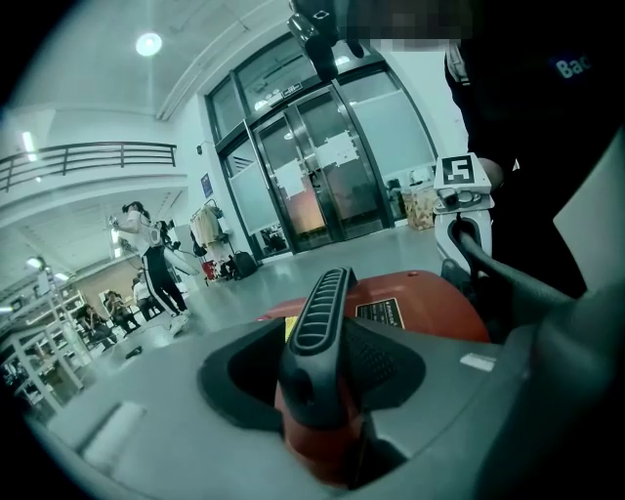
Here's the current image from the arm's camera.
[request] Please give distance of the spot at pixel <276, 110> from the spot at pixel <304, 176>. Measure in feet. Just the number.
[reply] 4.4
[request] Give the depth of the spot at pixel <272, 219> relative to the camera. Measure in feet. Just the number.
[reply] 8.9
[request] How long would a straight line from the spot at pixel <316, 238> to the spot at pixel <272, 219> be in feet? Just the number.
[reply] 3.0
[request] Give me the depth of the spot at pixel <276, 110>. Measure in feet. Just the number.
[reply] 6.5
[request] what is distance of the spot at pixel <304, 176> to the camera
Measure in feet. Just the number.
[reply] 7.4
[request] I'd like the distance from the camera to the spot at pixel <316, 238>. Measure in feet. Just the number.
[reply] 8.3
